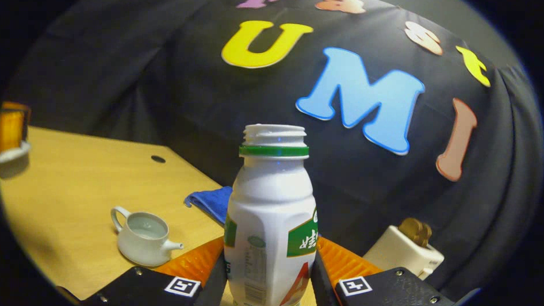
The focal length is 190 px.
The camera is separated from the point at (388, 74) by 437 mm.
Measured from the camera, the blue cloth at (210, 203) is 414 mm away.
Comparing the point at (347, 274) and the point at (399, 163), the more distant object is the point at (399, 163).
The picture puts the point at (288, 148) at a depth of 89 mm.
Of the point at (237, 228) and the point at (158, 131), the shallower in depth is the point at (237, 228).
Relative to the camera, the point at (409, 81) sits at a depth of 418 mm.
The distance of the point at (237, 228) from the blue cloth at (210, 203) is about 364 mm.
